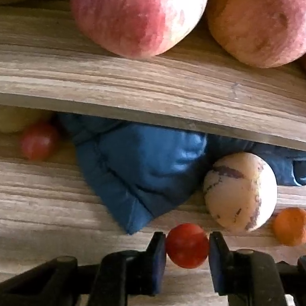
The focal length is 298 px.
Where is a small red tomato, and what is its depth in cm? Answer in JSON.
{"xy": [186, 245], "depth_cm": 14.2}
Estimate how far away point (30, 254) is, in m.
0.15
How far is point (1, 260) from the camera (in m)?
0.14
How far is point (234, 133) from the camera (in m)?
0.16
